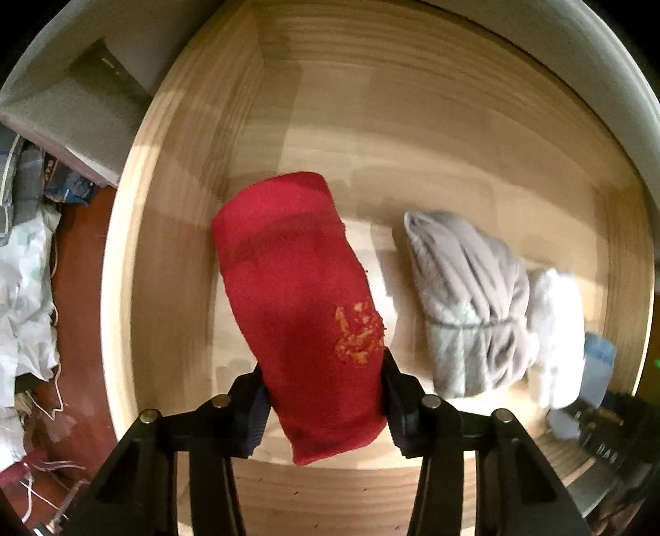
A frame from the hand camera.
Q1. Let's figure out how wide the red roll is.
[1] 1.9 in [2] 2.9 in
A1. [1] 1.9 in

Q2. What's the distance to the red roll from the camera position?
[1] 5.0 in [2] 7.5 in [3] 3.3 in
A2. [3] 3.3 in

